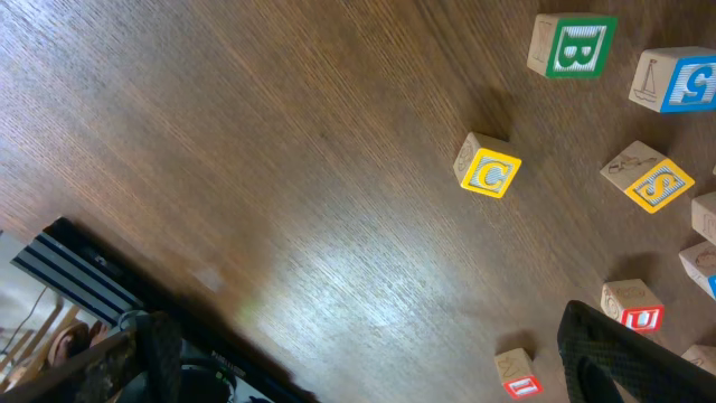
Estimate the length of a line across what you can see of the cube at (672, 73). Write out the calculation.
Actual size ~ 3.5 cm
Edges: (672, 48), (672, 112)
Size in pixels = 112 - 48 = 64 px
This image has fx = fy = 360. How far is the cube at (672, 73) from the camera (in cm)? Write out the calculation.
Distance from the camera = focal length * actual size / size in pixels = 360 * 3.5 / 64 = 19.7 cm
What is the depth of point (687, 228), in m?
0.279
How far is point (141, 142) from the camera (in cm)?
26.7
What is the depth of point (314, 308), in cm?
34.7
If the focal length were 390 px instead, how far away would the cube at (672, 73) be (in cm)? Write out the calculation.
Distance from the camera = focal length * actual size / size in pixels = 390 * 3.5 / 64 = 21.3 cm
